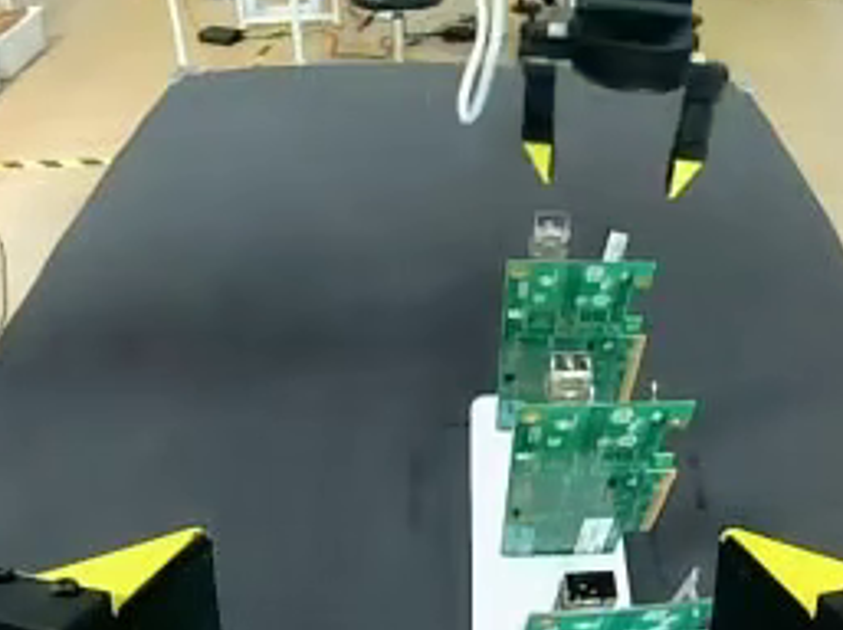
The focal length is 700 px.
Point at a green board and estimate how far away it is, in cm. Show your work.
Pixel: (588, 483)
Edge pixels: (510, 477), (674, 477)
Span in the image = 674 - 510 = 164 px
Actual span: about 6.8 cm
Distance from the camera = focal length * actual span / span in the image = 700 * 6.8 / 164 = 29.0 cm
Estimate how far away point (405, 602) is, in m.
0.326
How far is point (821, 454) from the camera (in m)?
0.396
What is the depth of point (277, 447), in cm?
39.2
